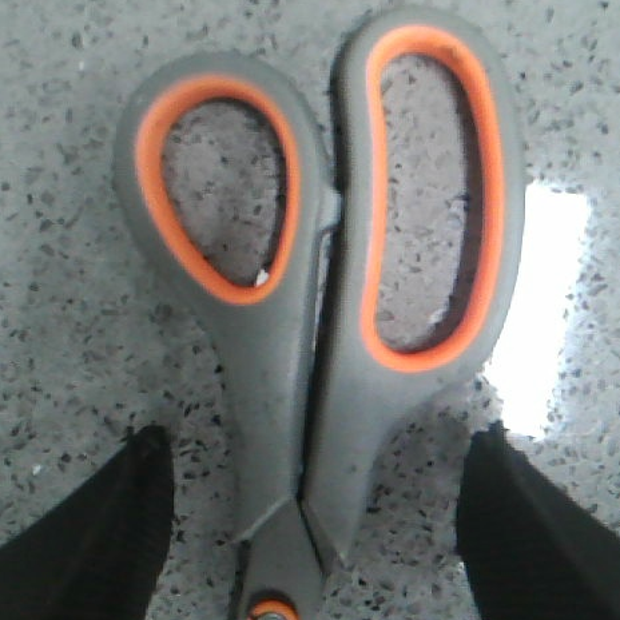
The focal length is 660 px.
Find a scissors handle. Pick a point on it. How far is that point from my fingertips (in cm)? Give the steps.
Where the fingertips would meet: pixel (318, 476), depth ≈ 11.6 cm
Scissors handle: pixel (370, 382), depth ≈ 12.4 cm
Ahead = object depth - fingertip depth = 12.4 - 11.6 = 0.8 cm
Right of the fingertips ≈ 1.0 cm
Down from the fingertips ≈ -1.5 cm
Straight-line distance = √(ahead² + right² + down²) = √(0.8² + 1.0² + (-1.5)²) = 2.0 cm
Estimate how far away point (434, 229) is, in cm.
13.4
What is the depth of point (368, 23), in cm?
12.7
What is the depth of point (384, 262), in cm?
13.5
